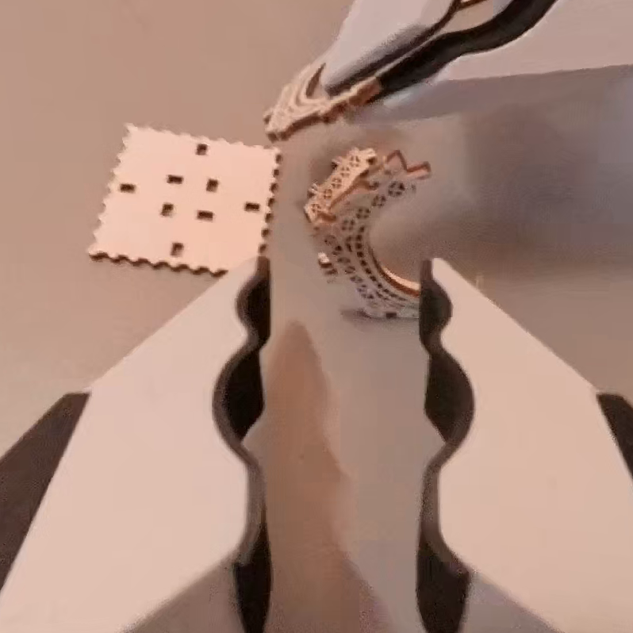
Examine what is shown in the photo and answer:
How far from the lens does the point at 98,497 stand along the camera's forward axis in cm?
7.9

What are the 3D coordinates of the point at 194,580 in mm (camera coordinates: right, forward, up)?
(-13, 68, -28)

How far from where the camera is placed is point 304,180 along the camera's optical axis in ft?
0.654

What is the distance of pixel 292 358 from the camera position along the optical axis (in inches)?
6.80

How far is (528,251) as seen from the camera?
0.194m

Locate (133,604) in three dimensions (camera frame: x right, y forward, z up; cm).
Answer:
(-1.9, 6.6, -3.0)

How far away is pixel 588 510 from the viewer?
75 millimetres

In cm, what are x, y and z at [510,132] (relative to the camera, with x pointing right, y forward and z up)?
(6.7, 21.5, 6.2)

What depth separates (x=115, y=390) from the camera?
97mm

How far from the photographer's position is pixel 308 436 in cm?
16.3

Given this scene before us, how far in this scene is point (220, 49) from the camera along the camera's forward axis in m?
0.220

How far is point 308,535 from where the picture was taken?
153 mm
